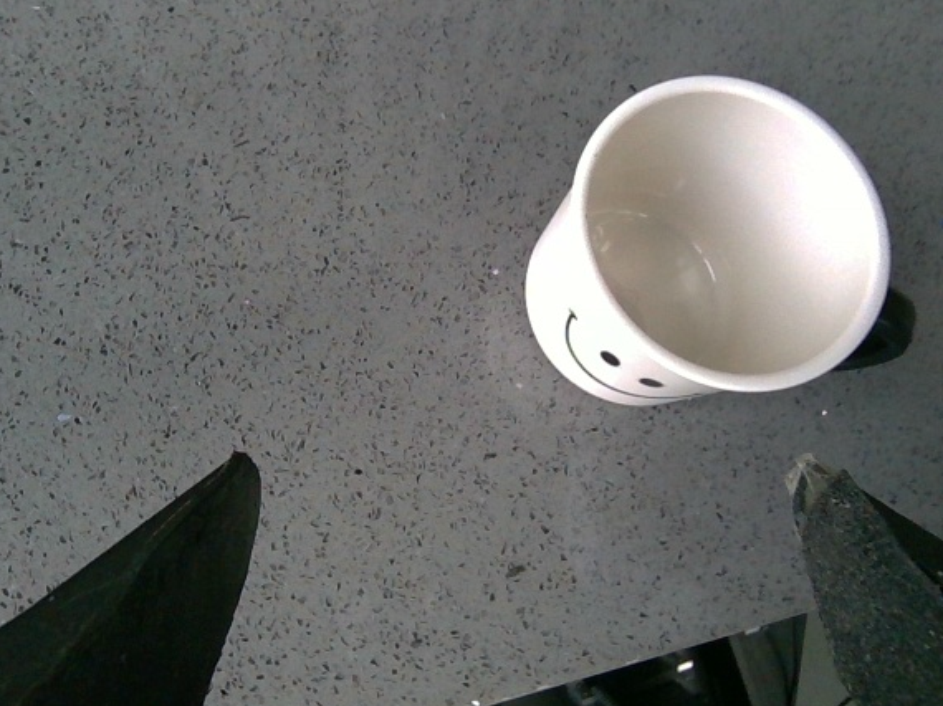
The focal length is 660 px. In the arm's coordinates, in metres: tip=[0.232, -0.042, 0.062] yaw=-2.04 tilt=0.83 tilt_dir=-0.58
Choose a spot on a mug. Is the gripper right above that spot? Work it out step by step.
Mug: pixel (712, 257)
Spot straight below the gripper: (427, 517)
Error right in the picture: about 0.110 m
Error up in the picture: about 0.104 m
Picture right, in the arm's axes = (cos(yaw), sin(yaw)) = (cos(-2.04), sin(-2.04)) = (-0.452, -0.892)
Picture up, in the arm's axes = (-sin(yaw), cos(yaw)) = (0.892, -0.452)
Move = error right * picture right + error up * picture up = 0.110 * (-0.452, -0.892) + 0.104 * (0.892, -0.452) = (0.043, -0.145) m
Goal = tip + move = (0.232, -0.042) + (0.043, -0.145) = (0.275, -0.187) m
Length of the move = sqrt(0.043^2 + (-0.145)^2) = 0.151 m
Lined up (within 0.02 m)? 0.151 >= 0.02, so no
